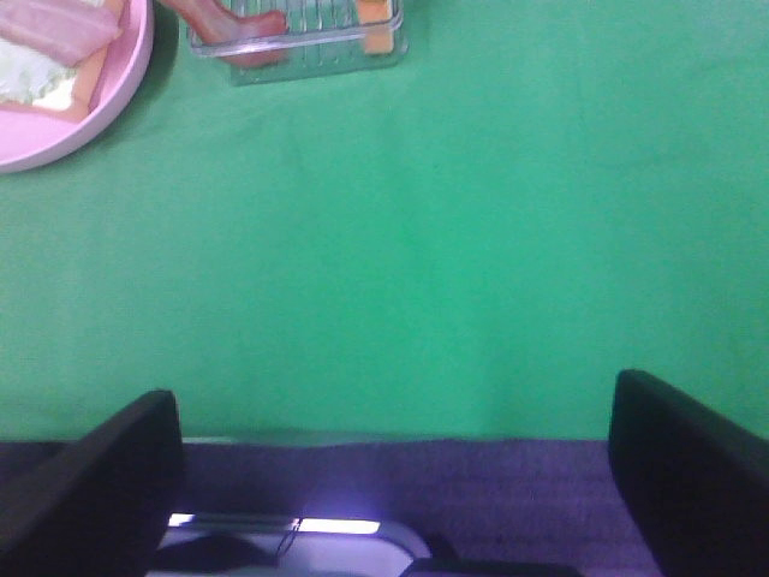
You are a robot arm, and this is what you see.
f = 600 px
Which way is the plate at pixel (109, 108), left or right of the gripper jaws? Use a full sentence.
The plate at pixel (109, 108) lies to the gripper's left.

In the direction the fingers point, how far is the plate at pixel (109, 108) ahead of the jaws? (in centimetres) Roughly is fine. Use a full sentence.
Along where the gripper points, the separation between its tips and the plate at pixel (109, 108) is 31 cm.

